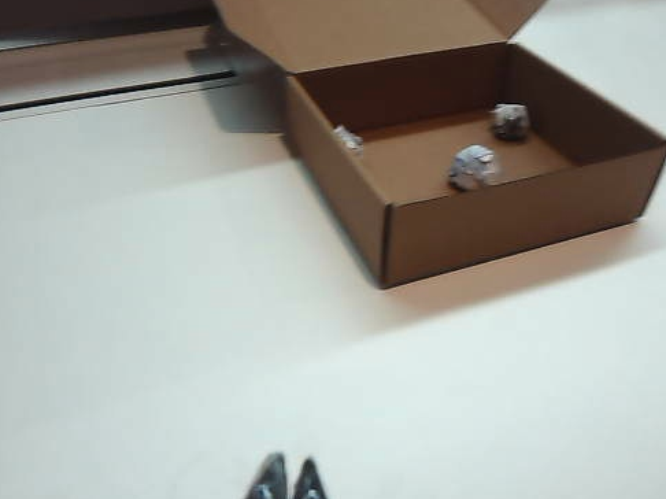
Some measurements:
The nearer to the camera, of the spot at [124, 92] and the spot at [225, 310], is the spot at [225, 310].
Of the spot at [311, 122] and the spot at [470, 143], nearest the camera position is the spot at [311, 122].
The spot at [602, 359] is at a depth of 0.34 metres.
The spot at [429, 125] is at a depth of 0.53 metres.
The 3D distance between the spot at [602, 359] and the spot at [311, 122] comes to 0.24 metres.
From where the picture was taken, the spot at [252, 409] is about 0.32 metres away.
